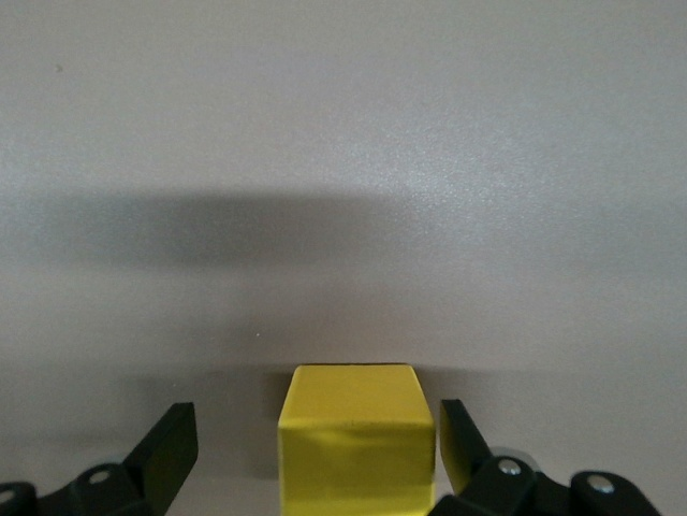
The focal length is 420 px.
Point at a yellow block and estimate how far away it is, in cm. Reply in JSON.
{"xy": [356, 424], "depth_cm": 13.4}
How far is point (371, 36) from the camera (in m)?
0.162
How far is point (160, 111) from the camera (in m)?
0.166
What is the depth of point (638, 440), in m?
0.182
